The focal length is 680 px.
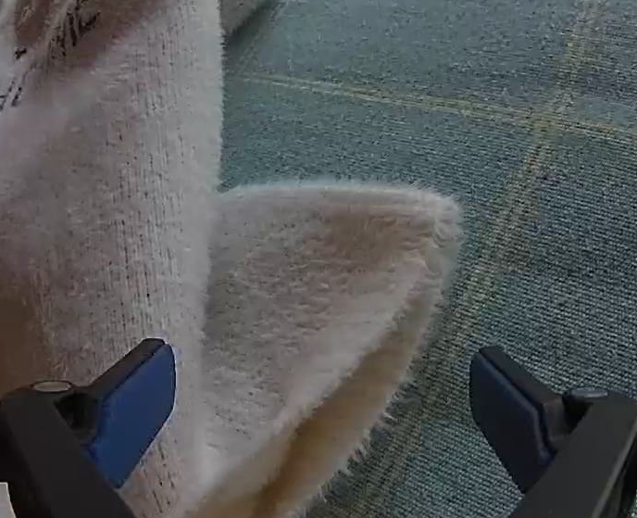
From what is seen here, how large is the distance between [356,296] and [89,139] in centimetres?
11.1

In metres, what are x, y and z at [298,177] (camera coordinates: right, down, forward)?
(-0.008, -0.032, 0.273)

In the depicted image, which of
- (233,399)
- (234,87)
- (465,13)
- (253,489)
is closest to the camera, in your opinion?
(253,489)

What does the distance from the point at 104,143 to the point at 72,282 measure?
0.05m

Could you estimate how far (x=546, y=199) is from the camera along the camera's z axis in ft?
0.71

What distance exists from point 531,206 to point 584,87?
0.05m

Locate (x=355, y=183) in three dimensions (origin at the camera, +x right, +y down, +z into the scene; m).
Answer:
(0.013, -0.027, 0.242)

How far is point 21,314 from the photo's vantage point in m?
0.23

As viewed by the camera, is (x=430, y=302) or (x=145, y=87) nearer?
(x=430, y=302)

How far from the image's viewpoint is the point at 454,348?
21.1cm

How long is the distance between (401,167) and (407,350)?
0.08 m

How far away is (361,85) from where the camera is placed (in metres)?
0.28

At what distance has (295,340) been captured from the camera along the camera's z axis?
22.6cm

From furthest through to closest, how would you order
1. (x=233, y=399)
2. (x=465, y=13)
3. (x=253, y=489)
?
(x=465, y=13), (x=233, y=399), (x=253, y=489)

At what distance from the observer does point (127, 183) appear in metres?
0.22

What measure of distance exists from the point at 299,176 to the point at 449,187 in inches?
2.54

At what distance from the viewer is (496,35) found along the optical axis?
258mm

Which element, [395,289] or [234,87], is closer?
[395,289]

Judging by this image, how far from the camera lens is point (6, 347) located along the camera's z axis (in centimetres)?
23.5

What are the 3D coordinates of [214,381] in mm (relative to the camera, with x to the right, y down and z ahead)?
(-36, 43, 237)

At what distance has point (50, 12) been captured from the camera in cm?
32.1

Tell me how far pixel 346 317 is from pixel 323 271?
2.2 centimetres
